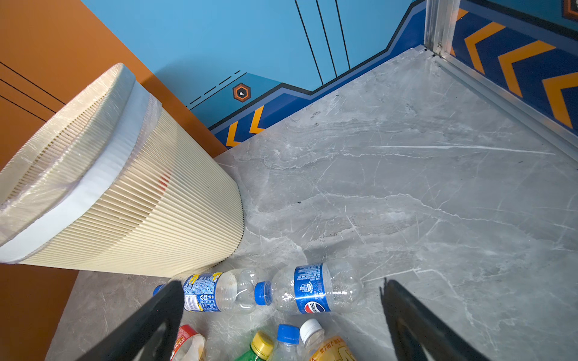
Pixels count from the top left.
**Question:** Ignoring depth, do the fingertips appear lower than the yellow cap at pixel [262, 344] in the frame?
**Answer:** no

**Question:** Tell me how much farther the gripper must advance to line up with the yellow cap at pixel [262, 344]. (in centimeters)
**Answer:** 8.8

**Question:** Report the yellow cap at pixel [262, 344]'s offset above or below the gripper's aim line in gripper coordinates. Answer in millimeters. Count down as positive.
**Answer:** +227

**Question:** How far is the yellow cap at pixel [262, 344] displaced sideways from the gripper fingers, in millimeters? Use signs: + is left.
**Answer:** +25

